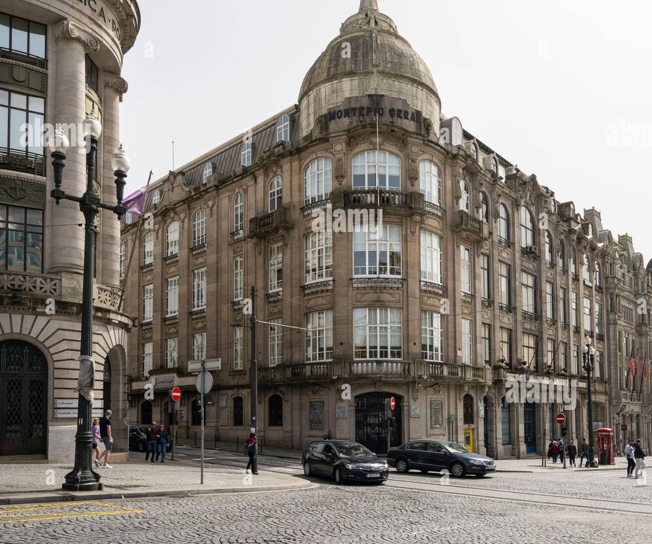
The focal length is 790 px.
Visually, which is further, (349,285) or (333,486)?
(349,285)

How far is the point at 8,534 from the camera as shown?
1270 centimetres

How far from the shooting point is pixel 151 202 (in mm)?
66037

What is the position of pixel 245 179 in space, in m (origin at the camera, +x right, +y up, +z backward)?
(-5.39, 6.19, -52.68)

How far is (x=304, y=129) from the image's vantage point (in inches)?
1929

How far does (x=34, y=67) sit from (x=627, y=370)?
62699mm

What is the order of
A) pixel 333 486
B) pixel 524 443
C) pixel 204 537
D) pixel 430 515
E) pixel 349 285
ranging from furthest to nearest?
1. pixel 524 443
2. pixel 349 285
3. pixel 333 486
4. pixel 430 515
5. pixel 204 537

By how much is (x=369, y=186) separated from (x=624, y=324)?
44.2 m

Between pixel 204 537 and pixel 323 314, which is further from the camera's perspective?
pixel 323 314

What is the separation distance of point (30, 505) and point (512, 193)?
45.2 m

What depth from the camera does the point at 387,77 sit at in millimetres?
46822

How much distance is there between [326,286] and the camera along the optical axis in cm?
4439

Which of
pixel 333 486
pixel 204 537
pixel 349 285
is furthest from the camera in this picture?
pixel 349 285

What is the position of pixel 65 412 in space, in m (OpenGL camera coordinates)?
(-9.71, -5.25, -29.71)

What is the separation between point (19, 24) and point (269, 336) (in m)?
24.3

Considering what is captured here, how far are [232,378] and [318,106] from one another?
60.4ft

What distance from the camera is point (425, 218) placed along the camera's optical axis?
45.2 meters

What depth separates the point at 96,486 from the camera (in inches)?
736

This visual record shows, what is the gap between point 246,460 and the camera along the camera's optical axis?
37101 millimetres

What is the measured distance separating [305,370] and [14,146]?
808 inches

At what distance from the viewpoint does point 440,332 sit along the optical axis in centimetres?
4604

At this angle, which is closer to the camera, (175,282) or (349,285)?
(349,285)

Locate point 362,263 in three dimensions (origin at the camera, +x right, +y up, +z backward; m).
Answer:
(2.05, 0.50, -43.99)
